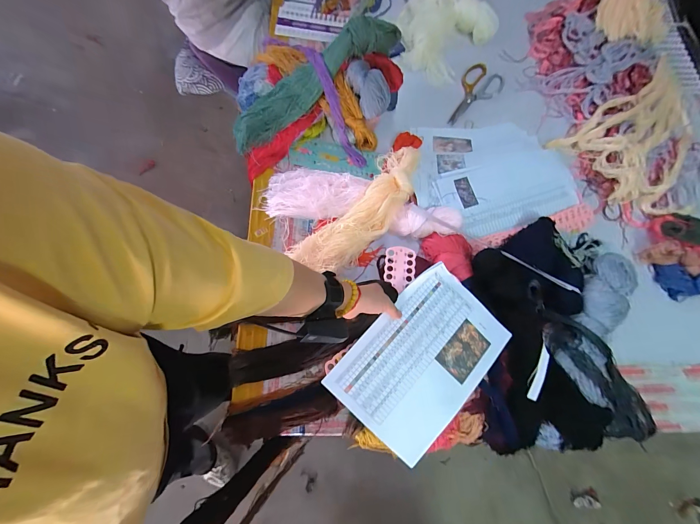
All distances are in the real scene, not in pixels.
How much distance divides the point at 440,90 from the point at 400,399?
727mm

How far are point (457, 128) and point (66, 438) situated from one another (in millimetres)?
821

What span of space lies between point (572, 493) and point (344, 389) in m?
1.172

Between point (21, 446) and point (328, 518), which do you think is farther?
point (328, 518)

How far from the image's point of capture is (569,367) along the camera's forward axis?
566mm

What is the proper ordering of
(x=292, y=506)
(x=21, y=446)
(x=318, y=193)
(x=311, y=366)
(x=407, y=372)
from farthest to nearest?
(x=292, y=506) → (x=318, y=193) → (x=311, y=366) → (x=407, y=372) → (x=21, y=446)

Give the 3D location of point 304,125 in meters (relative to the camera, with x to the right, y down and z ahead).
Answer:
(-0.105, -0.314, 0.683)

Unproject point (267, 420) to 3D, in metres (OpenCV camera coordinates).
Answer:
(-0.151, 0.290, 0.543)

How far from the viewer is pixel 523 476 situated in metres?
1.071

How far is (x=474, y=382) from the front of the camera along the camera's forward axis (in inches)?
20.69

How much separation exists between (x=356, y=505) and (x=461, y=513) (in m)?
0.373

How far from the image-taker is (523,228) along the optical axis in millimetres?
639

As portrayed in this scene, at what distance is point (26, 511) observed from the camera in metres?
0.145

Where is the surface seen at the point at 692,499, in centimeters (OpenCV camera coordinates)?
(123.7, 85.9, 107.4)

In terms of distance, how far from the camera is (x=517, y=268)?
55.9cm

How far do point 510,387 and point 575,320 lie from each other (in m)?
0.191

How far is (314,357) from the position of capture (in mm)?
567

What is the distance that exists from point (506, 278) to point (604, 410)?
30.0 centimetres

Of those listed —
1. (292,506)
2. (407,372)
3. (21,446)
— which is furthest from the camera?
(292,506)

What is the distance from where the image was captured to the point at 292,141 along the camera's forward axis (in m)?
0.694

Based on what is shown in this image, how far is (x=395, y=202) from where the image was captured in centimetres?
63.7

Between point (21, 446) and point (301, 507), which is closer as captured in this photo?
point (21, 446)

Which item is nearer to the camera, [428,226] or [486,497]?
[428,226]
